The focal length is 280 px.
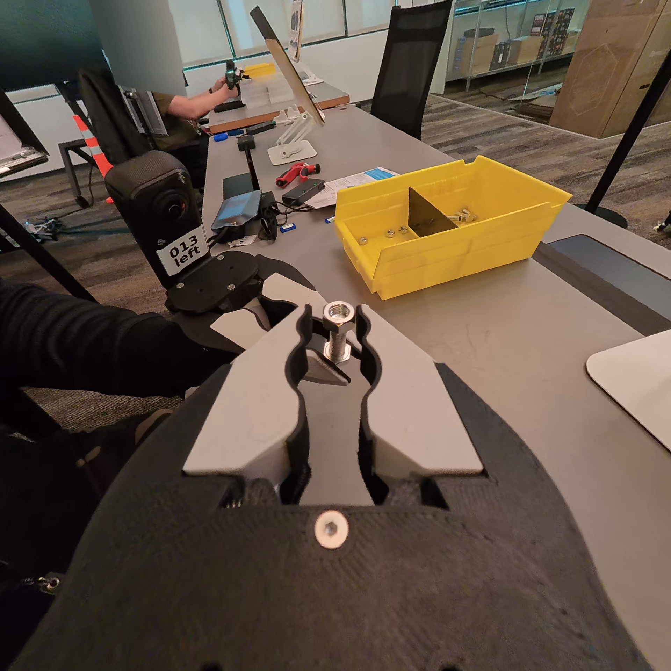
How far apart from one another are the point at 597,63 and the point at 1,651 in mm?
3943

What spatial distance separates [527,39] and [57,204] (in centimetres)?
624.0

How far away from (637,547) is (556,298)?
297 mm

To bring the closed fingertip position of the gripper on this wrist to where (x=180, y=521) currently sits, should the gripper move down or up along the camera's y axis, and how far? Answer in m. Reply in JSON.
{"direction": "down", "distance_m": 0.050}

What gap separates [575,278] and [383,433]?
20.18 inches

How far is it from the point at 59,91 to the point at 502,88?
516.0 centimetres

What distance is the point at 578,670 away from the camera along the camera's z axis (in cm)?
3.6

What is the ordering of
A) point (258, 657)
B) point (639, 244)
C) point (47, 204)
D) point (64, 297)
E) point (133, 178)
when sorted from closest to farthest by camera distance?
point (258, 657) → point (133, 178) → point (64, 297) → point (639, 244) → point (47, 204)

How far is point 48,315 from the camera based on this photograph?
29.9 cm

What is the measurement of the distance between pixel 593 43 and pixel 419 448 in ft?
12.56

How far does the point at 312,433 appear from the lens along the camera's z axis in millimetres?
319

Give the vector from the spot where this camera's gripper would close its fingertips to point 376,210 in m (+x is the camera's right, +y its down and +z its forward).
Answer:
(0.078, -0.224, 0.384)

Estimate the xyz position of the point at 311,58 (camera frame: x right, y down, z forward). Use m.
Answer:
(-0.319, -3.738, 3.804)

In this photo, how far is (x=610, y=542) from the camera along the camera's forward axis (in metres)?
0.23

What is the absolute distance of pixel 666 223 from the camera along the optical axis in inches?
58.48

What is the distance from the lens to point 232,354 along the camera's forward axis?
0.18 m

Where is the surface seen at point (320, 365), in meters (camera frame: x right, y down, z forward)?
(-0.009, 0.018, 0.169)

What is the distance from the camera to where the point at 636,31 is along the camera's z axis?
6.604ft

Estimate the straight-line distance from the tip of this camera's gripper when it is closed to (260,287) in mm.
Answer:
94

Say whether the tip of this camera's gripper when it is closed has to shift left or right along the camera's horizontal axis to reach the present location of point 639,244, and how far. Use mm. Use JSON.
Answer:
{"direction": "right", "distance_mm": 495}

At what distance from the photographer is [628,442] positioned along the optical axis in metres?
0.27

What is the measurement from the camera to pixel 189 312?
202mm

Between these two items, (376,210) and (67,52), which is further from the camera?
(67,52)

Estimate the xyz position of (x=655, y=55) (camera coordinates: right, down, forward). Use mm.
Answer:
(2364, -2067, 2078)

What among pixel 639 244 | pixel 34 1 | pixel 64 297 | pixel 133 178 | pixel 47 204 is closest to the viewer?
pixel 133 178

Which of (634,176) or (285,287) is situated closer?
(285,287)

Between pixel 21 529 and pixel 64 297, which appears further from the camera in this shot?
pixel 64 297
